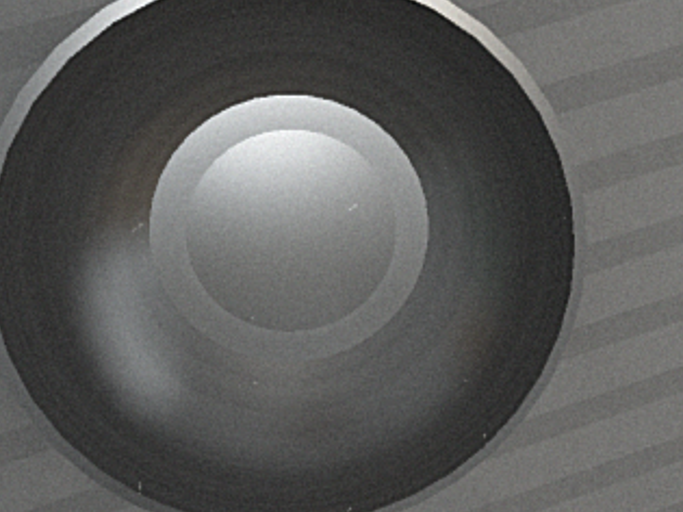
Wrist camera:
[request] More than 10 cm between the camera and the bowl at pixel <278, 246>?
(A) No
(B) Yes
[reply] B
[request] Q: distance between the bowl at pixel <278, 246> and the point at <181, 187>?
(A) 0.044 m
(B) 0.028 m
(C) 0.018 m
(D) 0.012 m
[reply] B
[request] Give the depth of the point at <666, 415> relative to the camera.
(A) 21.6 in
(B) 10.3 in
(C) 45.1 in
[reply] B
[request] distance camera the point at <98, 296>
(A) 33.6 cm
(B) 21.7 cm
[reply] B
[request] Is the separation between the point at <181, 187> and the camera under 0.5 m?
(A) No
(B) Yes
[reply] B
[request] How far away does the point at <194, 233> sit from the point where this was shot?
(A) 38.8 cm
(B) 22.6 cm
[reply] B
